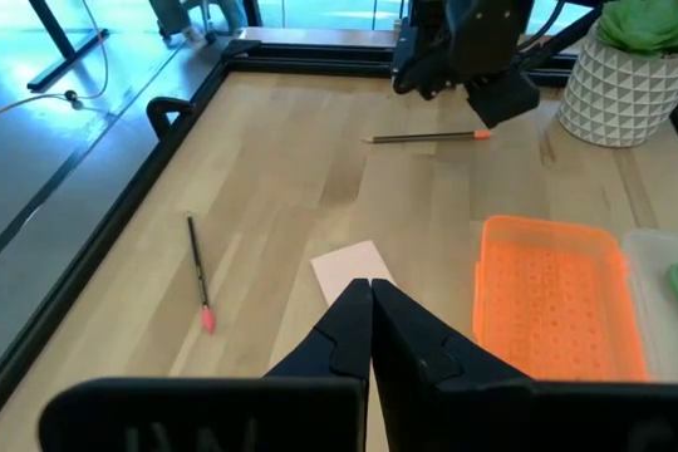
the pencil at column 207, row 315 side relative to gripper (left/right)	left
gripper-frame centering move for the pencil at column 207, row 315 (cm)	left by 14.3, then down by 17.7
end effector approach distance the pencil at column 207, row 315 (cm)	27.6
